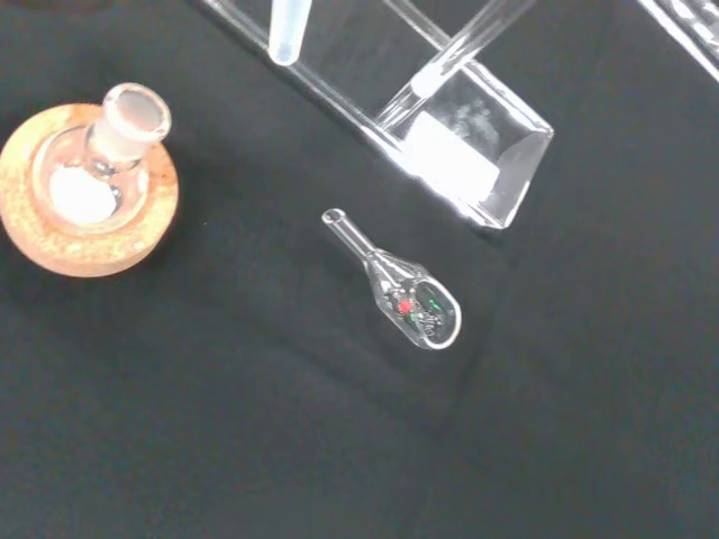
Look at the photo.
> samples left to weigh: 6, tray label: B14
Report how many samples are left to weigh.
There are 6 samples left to weigh.
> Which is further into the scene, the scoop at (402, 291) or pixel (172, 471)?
the scoop at (402, 291)
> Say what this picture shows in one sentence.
Several pieces of clear labware, including a small glass scoop-like vessel and a flask on a cork ring, sit on a dark surface.
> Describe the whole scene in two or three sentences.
A small clear glass vessel with a narrow stem and a wide open end lies on a dark surface. To the left, a glass flask rests in a cork ring, and at the top there is a clear rack-like piece with tubes on it. Part of another clear object shows in the top right corner.
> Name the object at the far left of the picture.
It is a clear glass flask sitting in a cork ring.
